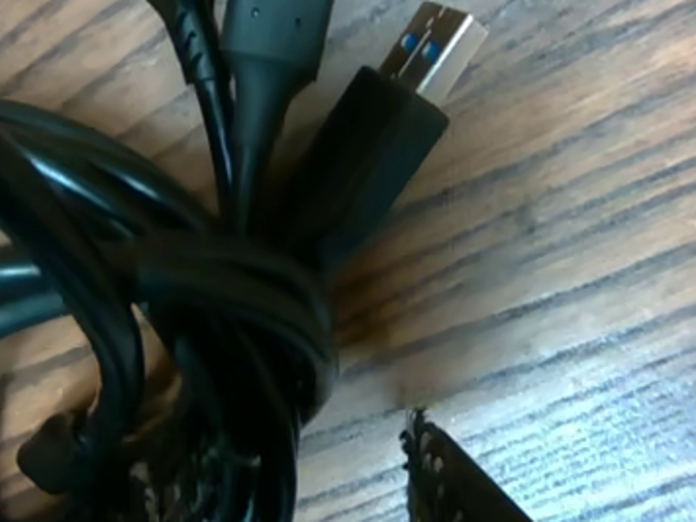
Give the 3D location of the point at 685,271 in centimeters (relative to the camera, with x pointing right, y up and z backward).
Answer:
(5.2, -0.2, -10.1)

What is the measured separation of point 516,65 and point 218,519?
0.082 meters

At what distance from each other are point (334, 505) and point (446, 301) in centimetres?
4.3

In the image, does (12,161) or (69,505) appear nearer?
(12,161)

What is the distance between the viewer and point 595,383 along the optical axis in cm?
10.7

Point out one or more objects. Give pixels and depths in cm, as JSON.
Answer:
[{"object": "USB plug", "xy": [428, 52], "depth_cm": 9.0}]

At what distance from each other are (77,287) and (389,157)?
0.045 meters

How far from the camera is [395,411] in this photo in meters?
0.110

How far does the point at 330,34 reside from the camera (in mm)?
94

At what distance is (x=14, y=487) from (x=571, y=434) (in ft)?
0.332

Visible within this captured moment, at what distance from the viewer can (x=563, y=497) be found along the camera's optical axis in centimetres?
11.3

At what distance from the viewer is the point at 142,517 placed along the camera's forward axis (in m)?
0.065

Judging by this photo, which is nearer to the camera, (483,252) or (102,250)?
(102,250)

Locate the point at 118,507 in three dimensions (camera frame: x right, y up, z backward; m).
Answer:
(-0.024, -0.026, -0.067)

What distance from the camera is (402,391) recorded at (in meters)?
0.109

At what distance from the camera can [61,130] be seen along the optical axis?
88 millimetres

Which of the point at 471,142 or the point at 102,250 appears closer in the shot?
the point at 102,250

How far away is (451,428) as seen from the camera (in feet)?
0.362
